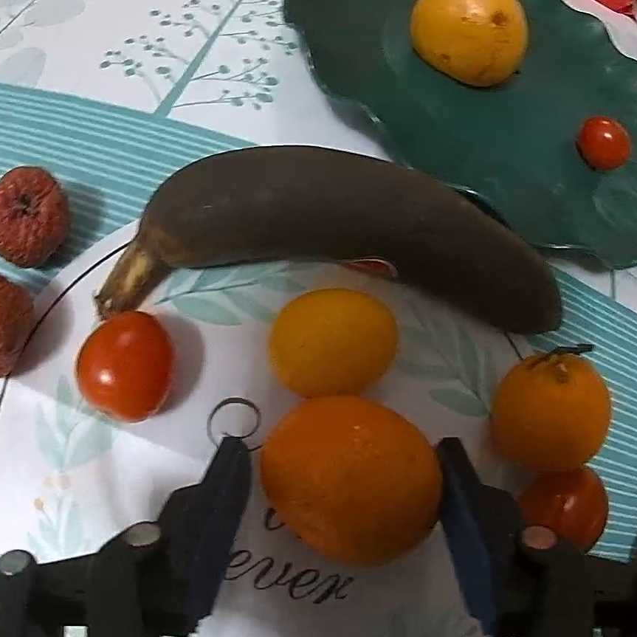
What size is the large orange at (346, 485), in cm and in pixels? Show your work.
True size ≈ 3.8 cm
Edges: (297, 534), (410, 422)
Size in the image = √((410 - 297)² + (534 - 422)²) = 159 px
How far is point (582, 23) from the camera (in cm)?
22.0
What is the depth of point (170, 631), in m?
0.063
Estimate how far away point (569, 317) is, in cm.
16.7
